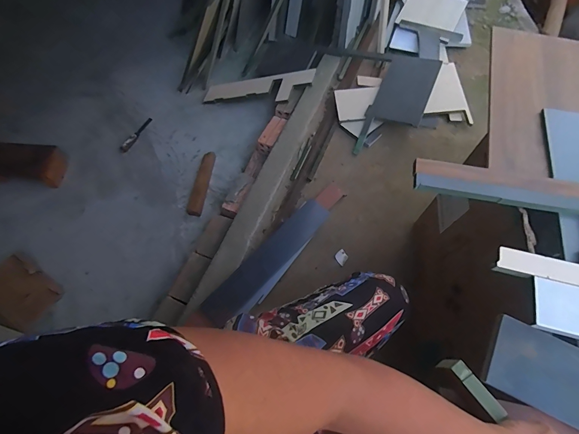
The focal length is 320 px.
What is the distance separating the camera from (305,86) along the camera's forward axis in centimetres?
147.3

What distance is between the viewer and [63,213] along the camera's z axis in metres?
1.468

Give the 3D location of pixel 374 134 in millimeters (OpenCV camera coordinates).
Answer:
(362, -355, 1363)

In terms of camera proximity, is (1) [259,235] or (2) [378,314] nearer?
(2) [378,314]

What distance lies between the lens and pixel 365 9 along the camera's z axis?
1.583 meters

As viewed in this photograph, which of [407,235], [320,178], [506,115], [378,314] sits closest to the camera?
[378,314]

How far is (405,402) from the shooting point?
291 millimetres

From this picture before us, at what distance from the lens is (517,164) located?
0.597 m

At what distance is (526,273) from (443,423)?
269 mm

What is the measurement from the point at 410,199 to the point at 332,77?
70.3 cm

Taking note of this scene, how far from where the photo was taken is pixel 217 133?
1.609 metres

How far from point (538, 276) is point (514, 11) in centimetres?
205.1

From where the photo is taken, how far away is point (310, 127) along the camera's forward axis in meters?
1.407

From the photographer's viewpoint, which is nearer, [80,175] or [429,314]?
[429,314]

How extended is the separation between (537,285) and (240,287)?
0.783m

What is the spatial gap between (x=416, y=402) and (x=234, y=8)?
5.939ft

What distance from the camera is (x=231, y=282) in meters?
1.023

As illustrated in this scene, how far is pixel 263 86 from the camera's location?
1596 mm

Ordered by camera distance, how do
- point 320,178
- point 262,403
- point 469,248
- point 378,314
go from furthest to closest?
point 320,178 > point 469,248 > point 378,314 > point 262,403

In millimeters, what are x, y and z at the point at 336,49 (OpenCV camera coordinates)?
(228, -819, 1557)

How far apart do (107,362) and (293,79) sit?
5.088 ft

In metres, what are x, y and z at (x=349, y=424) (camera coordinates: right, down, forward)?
(0.053, 0.182, 0.280)

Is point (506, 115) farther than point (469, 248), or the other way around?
point (469, 248)
